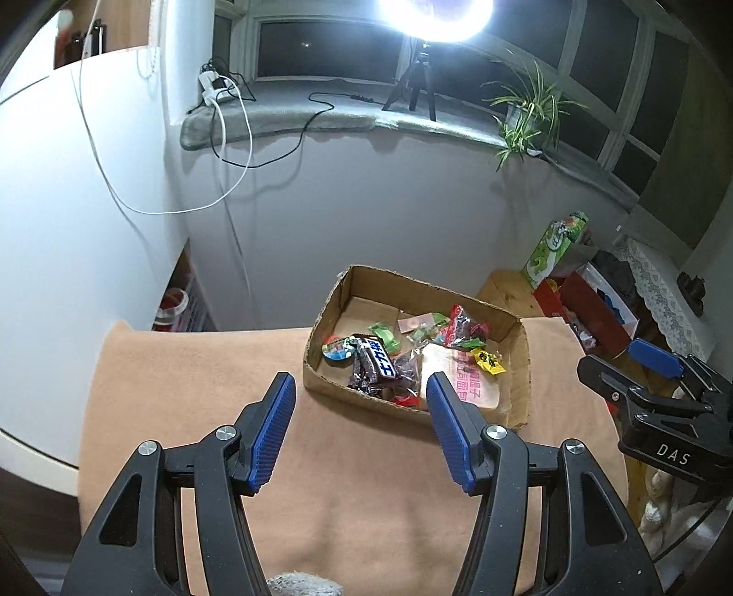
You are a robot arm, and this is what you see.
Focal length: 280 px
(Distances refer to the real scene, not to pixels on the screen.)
As the crow flies, the spot at pixel (180, 181) to the spot at pixel (418, 296) is 0.602 meters.
The spot at pixel (410, 422) lies at roughly 0.304 meters from the camera.
Looking through the camera, the spot at pixel (180, 181) is about 0.523 meters away.
The spot at pixel (419, 71) has a depth from the camera of 0.480 meters.
